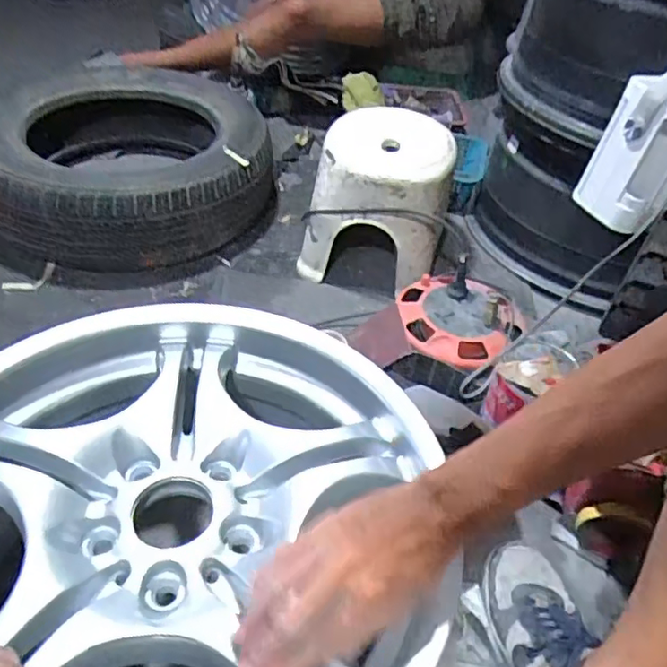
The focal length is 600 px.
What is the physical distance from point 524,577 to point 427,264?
514 mm

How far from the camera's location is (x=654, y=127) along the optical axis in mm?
656

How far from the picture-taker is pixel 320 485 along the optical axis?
0.512m

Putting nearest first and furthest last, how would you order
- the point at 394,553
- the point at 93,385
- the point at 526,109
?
the point at 394,553
the point at 93,385
the point at 526,109

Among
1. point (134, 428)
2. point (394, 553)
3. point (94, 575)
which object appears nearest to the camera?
point (394, 553)

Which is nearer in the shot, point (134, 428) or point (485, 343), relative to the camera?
point (134, 428)

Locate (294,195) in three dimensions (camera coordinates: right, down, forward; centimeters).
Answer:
(-8.1, -28.6, 124.2)

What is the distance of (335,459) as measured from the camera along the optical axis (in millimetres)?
555

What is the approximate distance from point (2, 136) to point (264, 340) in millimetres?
685

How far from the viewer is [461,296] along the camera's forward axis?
3.040ft

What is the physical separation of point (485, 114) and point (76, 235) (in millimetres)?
948

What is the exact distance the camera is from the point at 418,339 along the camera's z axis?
880 millimetres

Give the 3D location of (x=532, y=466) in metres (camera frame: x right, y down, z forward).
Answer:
(0.132, 0.088, 0.401)

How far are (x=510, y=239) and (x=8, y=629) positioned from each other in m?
0.985

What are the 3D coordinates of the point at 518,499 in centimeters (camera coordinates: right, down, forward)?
(12.5, 11.2, 41.0)

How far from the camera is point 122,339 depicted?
2.044 ft

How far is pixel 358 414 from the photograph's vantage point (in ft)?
2.001

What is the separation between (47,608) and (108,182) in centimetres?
66.5

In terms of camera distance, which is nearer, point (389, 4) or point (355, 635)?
point (355, 635)

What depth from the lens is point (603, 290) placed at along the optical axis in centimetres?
105.6

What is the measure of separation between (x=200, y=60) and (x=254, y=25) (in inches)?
6.20

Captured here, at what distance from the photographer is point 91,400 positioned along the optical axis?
0.625 metres

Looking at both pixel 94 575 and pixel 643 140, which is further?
pixel 643 140
